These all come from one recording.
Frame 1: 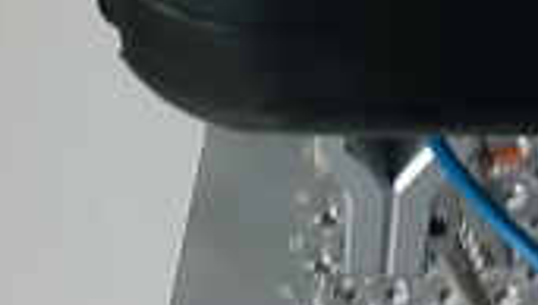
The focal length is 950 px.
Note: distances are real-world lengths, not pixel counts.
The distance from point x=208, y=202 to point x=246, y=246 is 28 mm.
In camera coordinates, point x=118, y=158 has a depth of 436 mm.
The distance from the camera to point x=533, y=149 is 354 mm.
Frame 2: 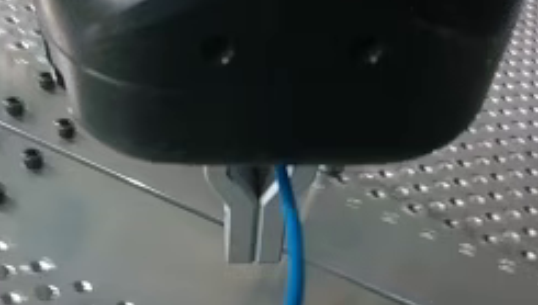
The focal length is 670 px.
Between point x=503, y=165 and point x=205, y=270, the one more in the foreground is point x=205, y=270.
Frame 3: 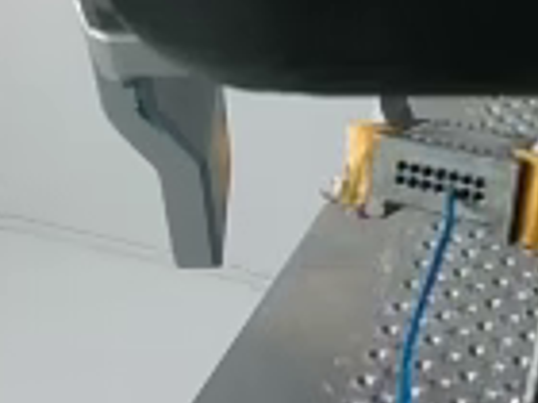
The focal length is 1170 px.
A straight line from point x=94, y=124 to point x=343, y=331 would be 1278 mm long.
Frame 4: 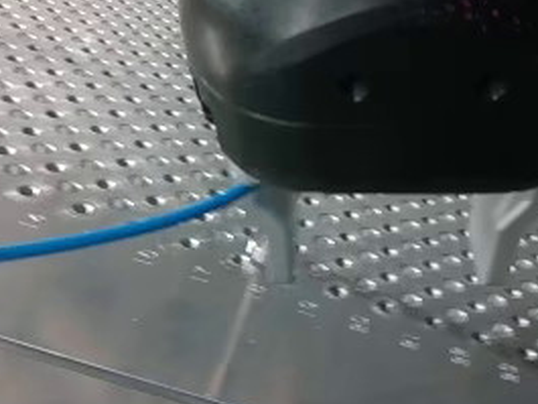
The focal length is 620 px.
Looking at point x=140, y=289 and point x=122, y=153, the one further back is point x=122, y=153.
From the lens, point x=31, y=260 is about 207 mm away.
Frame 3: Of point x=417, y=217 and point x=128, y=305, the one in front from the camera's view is point x=417, y=217.
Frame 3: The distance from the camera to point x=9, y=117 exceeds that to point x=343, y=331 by 1280 mm.
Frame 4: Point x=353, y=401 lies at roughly 190 mm from the camera.
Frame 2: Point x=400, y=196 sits 367 mm from the camera.
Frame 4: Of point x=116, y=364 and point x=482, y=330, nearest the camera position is point x=116, y=364.
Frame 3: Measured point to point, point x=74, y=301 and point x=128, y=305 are 79 mm apart.
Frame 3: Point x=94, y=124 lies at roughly 1760 mm from the camera.
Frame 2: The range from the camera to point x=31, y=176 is 304 mm.
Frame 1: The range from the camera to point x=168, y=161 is 427 mm.
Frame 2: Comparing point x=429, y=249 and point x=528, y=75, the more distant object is point x=528, y=75.
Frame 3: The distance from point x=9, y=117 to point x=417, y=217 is 1283 mm.
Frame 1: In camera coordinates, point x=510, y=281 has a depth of 335 mm.
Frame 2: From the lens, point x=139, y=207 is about 307 mm away.
